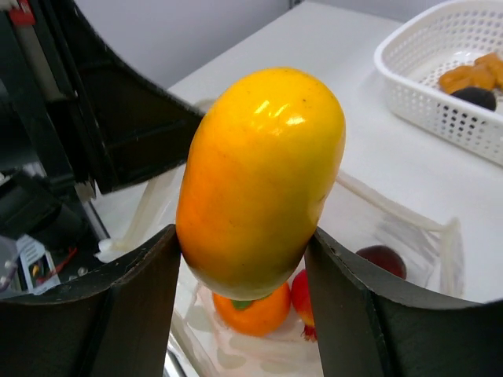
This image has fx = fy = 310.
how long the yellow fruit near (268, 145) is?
0.091 metres
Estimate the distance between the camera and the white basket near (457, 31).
0.503 metres
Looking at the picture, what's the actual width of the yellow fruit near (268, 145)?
0.052 metres
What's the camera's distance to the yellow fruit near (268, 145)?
0.089 metres
